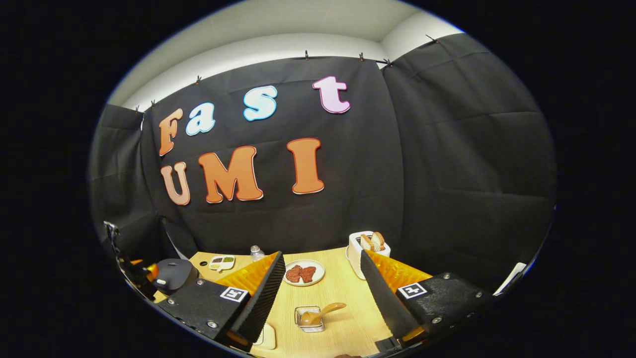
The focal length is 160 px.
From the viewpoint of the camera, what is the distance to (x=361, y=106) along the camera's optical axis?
2.498ft

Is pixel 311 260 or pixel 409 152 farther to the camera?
pixel 409 152

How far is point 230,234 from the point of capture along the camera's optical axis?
770mm

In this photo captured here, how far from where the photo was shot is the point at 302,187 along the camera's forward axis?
2.514ft

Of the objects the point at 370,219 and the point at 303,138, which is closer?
the point at 303,138

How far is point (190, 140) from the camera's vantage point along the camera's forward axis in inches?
26.19

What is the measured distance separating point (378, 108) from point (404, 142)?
0.264 meters

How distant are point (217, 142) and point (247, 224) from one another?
0.523 meters

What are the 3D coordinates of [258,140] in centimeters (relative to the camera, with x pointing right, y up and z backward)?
(-30.4, 23.6, -71.4)

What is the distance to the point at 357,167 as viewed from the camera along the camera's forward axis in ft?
2.578

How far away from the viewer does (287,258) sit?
72.5cm

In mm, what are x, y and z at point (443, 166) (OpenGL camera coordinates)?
(583, 87, -588)

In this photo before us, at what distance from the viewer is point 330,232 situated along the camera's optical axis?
2.660ft

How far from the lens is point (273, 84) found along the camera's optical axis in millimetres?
680

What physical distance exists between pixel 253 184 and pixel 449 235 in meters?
1.016

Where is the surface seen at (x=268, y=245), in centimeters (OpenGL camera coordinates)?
(-29.0, -39.6, -79.2)

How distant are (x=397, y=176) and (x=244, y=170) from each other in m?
0.807

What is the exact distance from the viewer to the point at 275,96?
0.693 m

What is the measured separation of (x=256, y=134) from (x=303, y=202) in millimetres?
448

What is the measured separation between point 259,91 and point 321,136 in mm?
453

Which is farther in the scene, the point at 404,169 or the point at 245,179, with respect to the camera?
the point at 404,169
